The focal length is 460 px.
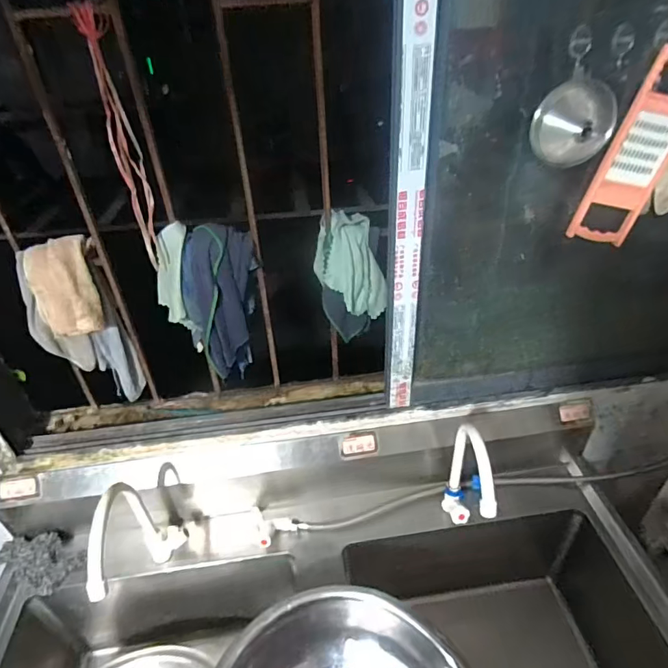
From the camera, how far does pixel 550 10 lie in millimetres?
602

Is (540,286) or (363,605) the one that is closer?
(363,605)

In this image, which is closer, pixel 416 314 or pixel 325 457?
pixel 416 314

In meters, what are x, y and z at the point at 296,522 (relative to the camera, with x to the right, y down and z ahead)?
(-0.075, 0.379, 0.925)

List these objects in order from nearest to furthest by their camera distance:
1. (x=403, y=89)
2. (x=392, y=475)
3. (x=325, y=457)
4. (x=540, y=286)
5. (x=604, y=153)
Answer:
(x=403, y=89) → (x=604, y=153) → (x=540, y=286) → (x=325, y=457) → (x=392, y=475)

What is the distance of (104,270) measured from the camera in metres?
0.821

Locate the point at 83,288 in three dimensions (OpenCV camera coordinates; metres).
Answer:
(-0.425, -0.077, 0.783)

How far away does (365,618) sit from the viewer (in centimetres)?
71.3

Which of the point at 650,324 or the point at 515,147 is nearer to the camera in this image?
the point at 515,147

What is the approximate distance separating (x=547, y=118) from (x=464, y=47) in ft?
0.513

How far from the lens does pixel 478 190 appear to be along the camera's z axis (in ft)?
2.334

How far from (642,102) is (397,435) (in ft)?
2.196

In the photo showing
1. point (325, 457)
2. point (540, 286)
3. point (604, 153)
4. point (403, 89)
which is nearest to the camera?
point (403, 89)

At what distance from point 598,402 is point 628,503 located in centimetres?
36.1

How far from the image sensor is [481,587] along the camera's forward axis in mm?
1065

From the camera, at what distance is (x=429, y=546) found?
1055 mm

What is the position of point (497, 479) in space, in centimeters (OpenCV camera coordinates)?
(35.3, 31.4, 99.5)

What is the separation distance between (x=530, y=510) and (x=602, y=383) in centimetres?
31.5

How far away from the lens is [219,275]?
799 mm

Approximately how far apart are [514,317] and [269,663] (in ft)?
2.277

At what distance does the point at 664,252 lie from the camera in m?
0.836

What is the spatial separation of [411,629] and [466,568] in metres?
0.406

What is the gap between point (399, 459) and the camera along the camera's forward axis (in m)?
1.049
